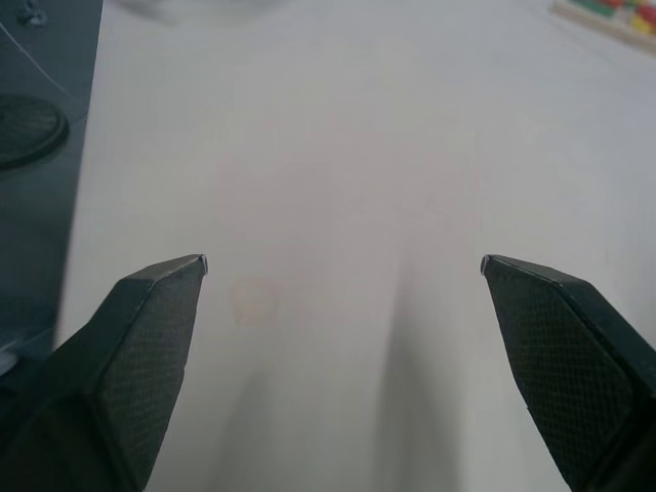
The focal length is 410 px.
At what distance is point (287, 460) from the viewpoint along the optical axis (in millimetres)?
113

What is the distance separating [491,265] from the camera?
9.7 centimetres

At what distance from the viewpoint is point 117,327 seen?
62 mm

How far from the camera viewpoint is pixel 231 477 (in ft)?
0.347

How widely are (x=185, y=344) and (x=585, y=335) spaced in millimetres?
75

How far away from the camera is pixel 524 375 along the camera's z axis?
3.22 inches

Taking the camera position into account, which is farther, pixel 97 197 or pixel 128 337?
pixel 97 197

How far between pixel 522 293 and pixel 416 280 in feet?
0.246

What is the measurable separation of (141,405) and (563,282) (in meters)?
0.076

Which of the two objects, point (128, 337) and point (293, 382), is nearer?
point (128, 337)

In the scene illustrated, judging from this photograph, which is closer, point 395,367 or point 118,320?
point 118,320

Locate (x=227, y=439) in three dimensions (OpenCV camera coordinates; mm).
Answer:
(-27, 55, 112)

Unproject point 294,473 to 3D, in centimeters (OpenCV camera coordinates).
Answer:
(-0.8, 6.3, 11.1)

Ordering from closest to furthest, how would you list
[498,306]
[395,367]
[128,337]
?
1. [128,337]
2. [498,306]
3. [395,367]

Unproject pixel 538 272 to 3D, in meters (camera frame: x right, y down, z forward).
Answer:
(0.042, 0.005, 0.079)

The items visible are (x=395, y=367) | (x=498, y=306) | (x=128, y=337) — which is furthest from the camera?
(x=395, y=367)

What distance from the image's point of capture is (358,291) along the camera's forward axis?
15.3 cm

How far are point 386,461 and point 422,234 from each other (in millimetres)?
92

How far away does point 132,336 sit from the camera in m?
0.063

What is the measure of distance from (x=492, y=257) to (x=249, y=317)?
0.082m

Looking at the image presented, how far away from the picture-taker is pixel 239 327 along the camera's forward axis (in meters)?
0.137

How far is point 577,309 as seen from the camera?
0.219 ft

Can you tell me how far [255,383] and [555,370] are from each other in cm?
8.5
